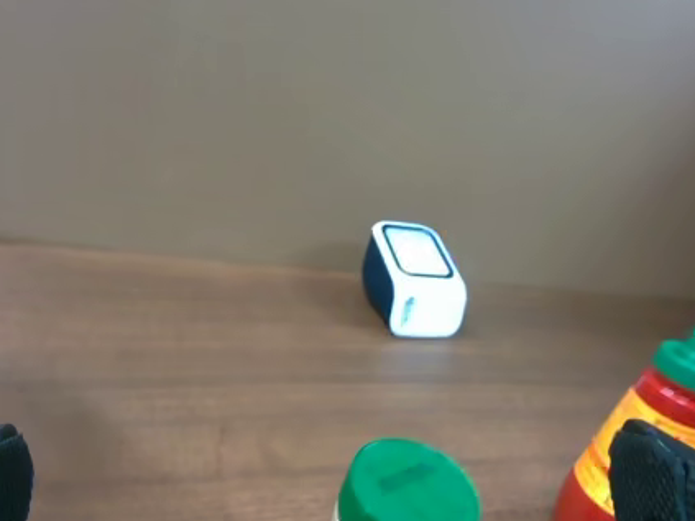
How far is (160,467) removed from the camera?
1.102 feet

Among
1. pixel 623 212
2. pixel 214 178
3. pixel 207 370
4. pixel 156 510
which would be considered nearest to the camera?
pixel 156 510

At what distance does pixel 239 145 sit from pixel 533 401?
1.325 feet

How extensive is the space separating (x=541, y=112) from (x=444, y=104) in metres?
0.137

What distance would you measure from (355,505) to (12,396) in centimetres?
26.2

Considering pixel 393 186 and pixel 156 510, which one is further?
pixel 393 186

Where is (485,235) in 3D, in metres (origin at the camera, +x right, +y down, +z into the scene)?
(0.189, -0.034, 0.737)

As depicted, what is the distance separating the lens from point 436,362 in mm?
538

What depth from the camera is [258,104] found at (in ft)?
1.884

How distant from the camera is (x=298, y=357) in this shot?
48.9 centimetres

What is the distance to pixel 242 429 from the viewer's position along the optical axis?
1.269 feet

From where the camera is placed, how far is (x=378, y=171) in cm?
65.0

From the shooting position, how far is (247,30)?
1.768ft

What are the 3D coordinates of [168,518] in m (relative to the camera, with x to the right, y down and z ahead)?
(-0.104, 0.150, 0.304)

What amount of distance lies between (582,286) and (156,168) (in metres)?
0.642

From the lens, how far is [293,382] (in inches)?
17.84

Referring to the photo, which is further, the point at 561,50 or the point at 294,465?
the point at 561,50

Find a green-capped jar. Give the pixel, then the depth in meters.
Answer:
[409, 497], 0.253 meters
